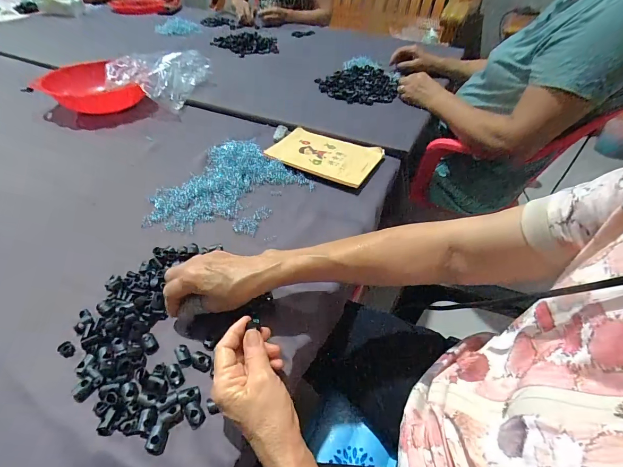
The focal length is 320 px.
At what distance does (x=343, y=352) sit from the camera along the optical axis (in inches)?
19.38

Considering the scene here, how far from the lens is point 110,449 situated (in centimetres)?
28.9

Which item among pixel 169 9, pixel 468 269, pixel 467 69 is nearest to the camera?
pixel 468 269

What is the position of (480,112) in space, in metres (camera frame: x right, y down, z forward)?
(0.389, -0.279, 0.730)

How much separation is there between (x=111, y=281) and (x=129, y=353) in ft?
0.38

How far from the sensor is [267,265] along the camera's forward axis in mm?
343

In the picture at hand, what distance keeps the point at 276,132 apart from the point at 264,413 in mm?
587

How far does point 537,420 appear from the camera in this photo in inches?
8.44

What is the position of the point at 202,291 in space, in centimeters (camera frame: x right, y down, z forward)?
(-11.5, 6.1, 33.4)

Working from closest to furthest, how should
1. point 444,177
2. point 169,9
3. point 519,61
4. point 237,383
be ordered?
point 237,383, point 519,61, point 444,177, point 169,9

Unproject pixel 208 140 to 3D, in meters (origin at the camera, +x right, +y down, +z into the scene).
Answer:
(-0.245, -0.220, 0.755)

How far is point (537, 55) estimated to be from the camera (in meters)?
0.62

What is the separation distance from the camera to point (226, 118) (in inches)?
30.43

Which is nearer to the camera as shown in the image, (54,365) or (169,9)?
(54,365)

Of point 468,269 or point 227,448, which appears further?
point 468,269

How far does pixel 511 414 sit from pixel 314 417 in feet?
0.95

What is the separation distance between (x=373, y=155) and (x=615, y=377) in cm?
52.4

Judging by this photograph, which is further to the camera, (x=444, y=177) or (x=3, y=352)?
(x=444, y=177)

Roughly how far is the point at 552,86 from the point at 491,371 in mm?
558

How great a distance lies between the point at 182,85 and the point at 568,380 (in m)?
0.95

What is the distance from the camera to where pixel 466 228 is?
0.34 metres

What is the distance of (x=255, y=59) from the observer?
3.656 feet

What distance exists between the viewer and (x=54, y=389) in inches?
12.87
